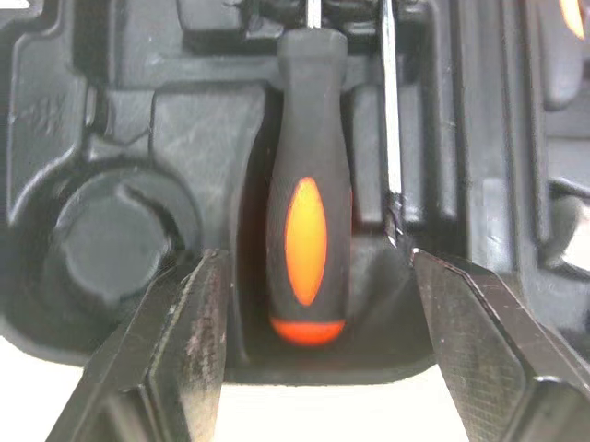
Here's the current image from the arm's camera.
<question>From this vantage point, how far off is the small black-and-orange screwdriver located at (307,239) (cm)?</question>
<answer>Approx. 9.9 cm.</answer>
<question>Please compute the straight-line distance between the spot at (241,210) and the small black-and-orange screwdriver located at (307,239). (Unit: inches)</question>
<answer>Approx. 0.8 in.</answer>
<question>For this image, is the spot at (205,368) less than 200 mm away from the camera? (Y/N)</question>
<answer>Y.</answer>
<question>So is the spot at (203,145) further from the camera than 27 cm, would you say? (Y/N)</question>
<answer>N.</answer>
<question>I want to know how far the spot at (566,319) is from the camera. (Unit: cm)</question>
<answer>Approx. 9.9 cm.</answer>
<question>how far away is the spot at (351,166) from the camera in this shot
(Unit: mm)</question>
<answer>Approx. 110 mm.</answer>
